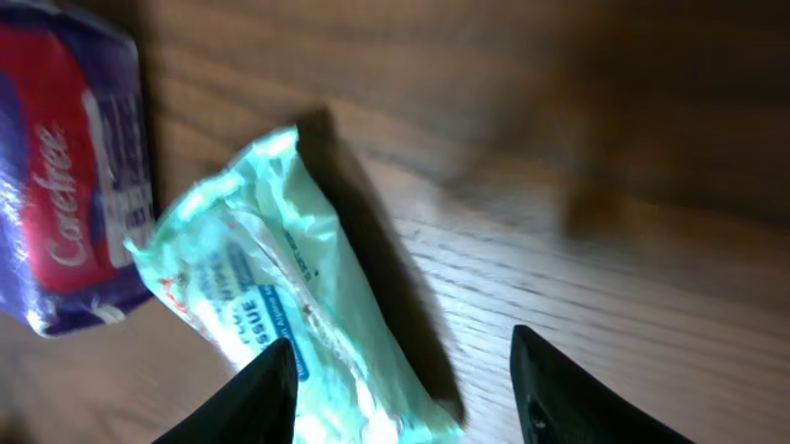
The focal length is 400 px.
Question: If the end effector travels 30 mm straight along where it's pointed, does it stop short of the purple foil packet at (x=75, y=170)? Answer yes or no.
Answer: Yes

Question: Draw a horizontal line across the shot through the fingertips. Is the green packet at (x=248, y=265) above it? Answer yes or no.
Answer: Yes

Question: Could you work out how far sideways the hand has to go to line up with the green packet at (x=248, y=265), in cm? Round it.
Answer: 4 to the left

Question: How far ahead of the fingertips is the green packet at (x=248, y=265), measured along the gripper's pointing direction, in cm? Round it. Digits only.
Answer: 3

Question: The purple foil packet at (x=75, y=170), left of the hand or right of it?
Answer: left

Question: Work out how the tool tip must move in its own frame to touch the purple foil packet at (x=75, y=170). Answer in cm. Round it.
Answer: 12 to the left; 3 up; 7 forward

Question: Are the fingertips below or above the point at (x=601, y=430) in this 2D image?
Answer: Above

